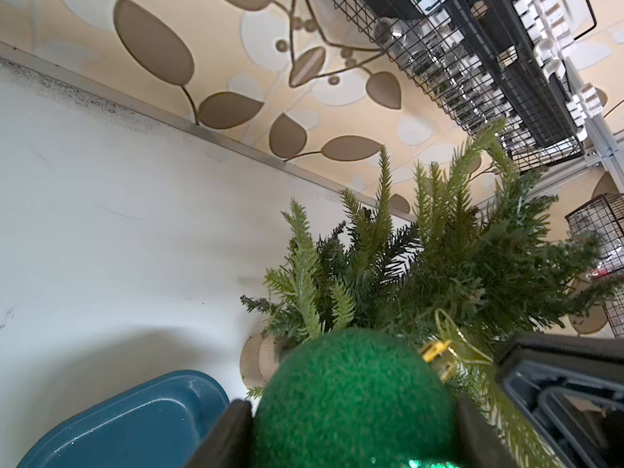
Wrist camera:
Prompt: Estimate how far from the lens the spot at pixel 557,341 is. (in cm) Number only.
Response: 11

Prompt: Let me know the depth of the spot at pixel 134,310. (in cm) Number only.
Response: 40

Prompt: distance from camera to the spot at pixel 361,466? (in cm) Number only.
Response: 7

